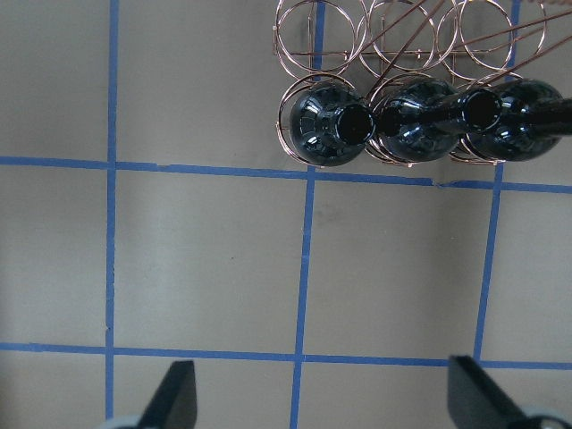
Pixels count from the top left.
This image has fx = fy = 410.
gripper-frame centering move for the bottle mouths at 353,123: 28 mm right / 106 mm up
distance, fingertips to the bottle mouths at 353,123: 151 mm
